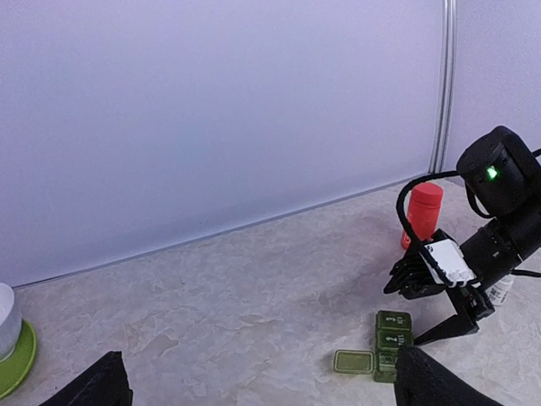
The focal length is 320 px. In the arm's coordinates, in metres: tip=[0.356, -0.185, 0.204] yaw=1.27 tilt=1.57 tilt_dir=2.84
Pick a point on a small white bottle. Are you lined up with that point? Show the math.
Small white bottle: at (497, 293)
Where the gripper would land if lowered straight down: below the image
Offset right in the image ~ 0.322 m
Offset up in the image ~ 0.192 m
Image right, in the arm's axes = (cos(yaw), sin(yaw)) = (cos(1.27), sin(1.27)) = (0.296, 0.955)
Image up, in the arm's axes = (-sin(yaw), cos(yaw)) = (-0.955, 0.296)
Move = offset right * image right + offset up * image up = 0.322 * (0.296, 0.955) + 0.192 * (-0.955, 0.296) = (-0.088, 0.364) m
New position = tip + move = (0.356, -0.185) + (-0.088, 0.364) = (0.268, 0.179) m
Distance to move = sqrt((-0.088)**2 + 0.364**2) = 0.374 m
Lined up (within 0.02 m)? 0.374 >= 0.02, so no
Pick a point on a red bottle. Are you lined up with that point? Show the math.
Red bottle: at (425, 201)
Where the gripper would land if lowered straight down: below the image
Offset right in the image ~ 0.251 m
Offset up in the image ~ 0.334 m
Image right, in the arm's axes = (cos(yaw), sin(yaw)) = (cos(1.27), sin(1.27)) = (0.296, 0.955)
Image up, in the arm's axes = (-sin(yaw), cos(yaw)) = (-0.955, 0.296)
Move = offset right * image right + offset up * image up = 0.251 * (0.296, 0.955) + 0.334 * (-0.955, 0.296) = (-0.245, 0.339) m
New position = tip + move = (0.356, -0.185) + (-0.245, 0.339) = (0.111, 0.154) m
Distance to move = sqrt((-0.245)**2 + 0.339**2) = 0.418 m
Lined up (within 0.02 m)? 0.418 >= 0.02, so no
